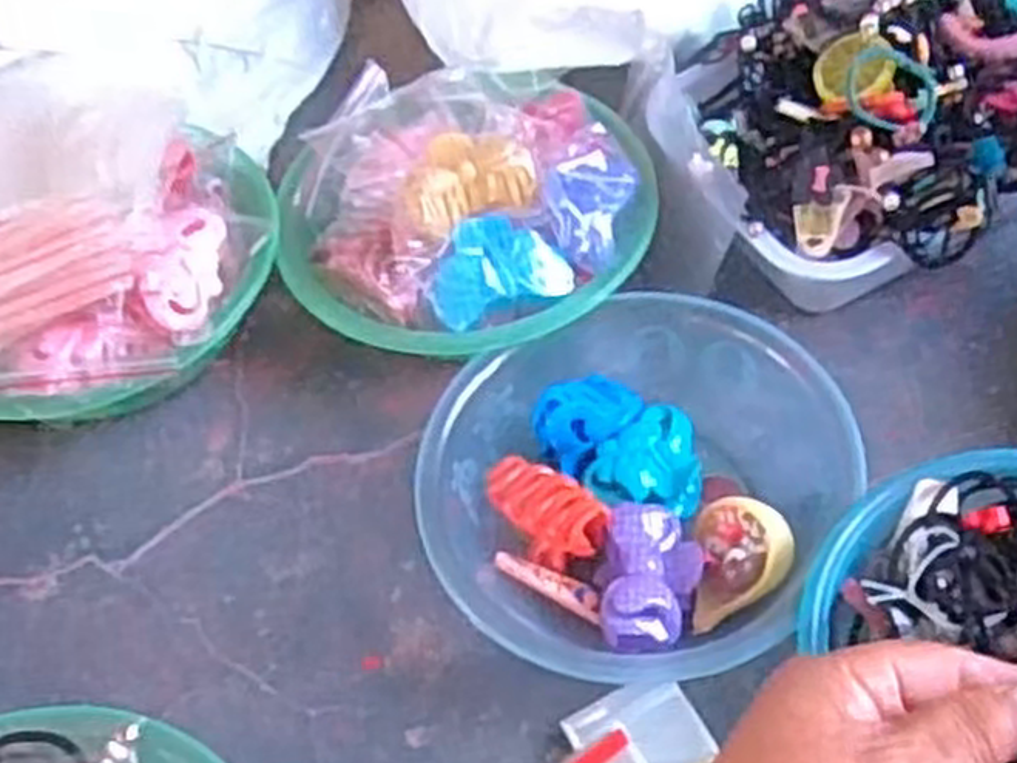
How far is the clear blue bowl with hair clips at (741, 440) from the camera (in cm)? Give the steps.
Edges: (412, 488), (867, 488)
Real size ≈ 26.0 cm
Apparent size = 867 - 412 = 455 px
Focal length ≈ 1190 px
Distance from the camera = focal length · real size / apparent size = 1190 · 26.0 / 455 = 68.0 cm
